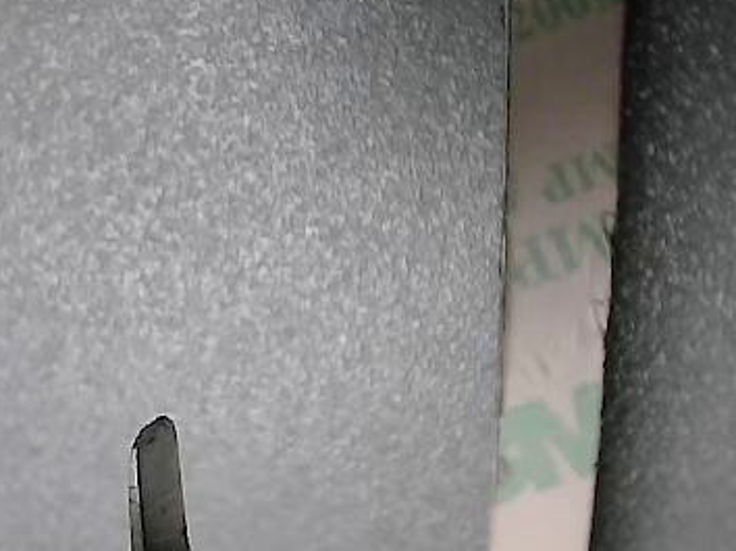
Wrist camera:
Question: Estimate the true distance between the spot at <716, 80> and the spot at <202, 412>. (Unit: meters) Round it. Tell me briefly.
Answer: Approximately 0.08 metres.

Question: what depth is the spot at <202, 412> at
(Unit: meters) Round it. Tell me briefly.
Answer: The depth is 0.19 metres.

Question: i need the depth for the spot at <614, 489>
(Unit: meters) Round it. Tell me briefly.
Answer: About 0.19 metres.

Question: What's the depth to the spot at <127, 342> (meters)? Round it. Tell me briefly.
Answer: I'd say 0.18 metres.

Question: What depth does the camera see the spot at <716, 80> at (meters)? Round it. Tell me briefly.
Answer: The depth is 0.16 metres.

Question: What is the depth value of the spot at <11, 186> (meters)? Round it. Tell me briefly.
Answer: Its depth is about 0.17 metres.

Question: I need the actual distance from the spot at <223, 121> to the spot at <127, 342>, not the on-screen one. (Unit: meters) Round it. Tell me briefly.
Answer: It comes to 0.03 metres.

